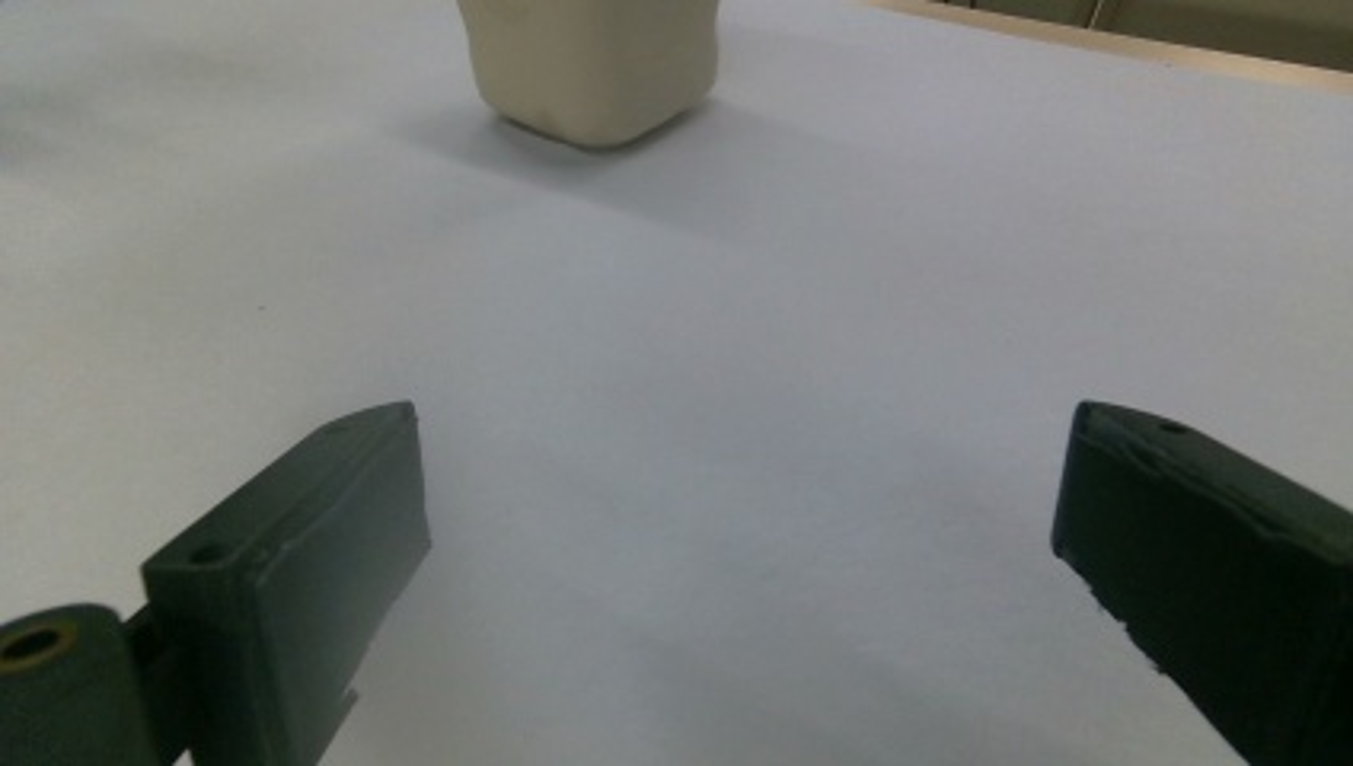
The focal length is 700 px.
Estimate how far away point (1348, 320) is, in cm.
19.2
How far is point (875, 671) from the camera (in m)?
0.12
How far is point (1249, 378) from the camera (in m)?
0.18
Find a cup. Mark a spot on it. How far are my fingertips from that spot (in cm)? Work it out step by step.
Where the fingertips would meet: at (730, 422), depth ≈ 11.2 cm
Cup: at (591, 62), depth ≈ 23.4 cm
Forward = object depth - fingertip depth = 23.4 - 11.2 = 12.2 cm
Right of the fingertips ≈ -3.7 cm
Down from the fingertips ≈ -11.5 cm
Total distance = √(forward² + right² + down²) = √(12.2² + (-3.7)² + (-11.5)²) = 17.2 cm
